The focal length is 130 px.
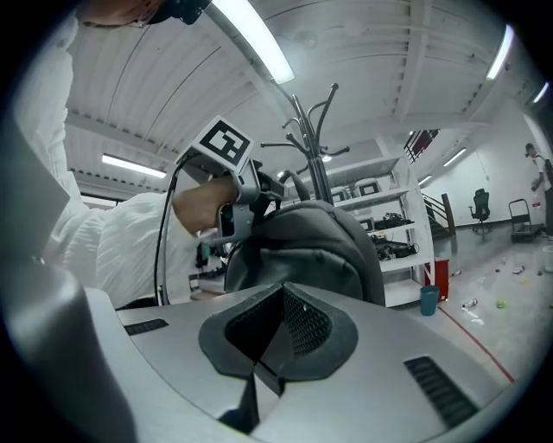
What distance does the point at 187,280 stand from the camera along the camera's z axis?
2.924 meters

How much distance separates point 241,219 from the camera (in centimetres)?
18.5

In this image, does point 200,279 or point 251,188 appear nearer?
point 251,188

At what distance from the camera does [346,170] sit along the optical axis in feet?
4.885

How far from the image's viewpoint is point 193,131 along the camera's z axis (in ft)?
4.987

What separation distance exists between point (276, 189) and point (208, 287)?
11.889 ft

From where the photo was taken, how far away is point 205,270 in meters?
3.688

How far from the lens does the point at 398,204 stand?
5.103ft

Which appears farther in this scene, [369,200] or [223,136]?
[369,200]

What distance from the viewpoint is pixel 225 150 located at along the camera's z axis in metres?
0.145

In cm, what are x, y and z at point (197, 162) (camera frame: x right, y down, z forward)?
(-12.5, -8.8, 16.5)

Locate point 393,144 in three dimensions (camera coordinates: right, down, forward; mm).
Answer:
(1835, -1264, 1555)

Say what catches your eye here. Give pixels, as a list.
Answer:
- bag (315, 252)

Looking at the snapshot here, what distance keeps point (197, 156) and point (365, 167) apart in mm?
1826

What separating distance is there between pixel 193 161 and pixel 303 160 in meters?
2.801

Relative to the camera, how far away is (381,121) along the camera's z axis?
162.0 centimetres

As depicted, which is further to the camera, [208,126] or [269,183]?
[269,183]

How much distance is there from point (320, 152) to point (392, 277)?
88.65 inches
